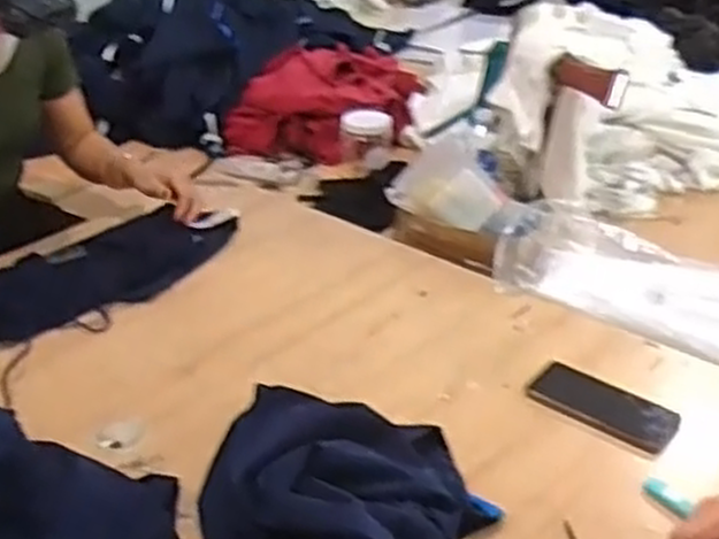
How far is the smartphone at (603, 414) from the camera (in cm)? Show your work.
Edge pixels: (537, 374), (672, 439)
Actual span parallel to the image plane ≈ 18.1 cm
Span in the image = √((672 - 537)² + (439 - 374)²) = 150 px
Focal length ≈ 900 px
Depth = focal length × actual span / span in the image = 900 × 18.1 / 150 = 108.6 cm
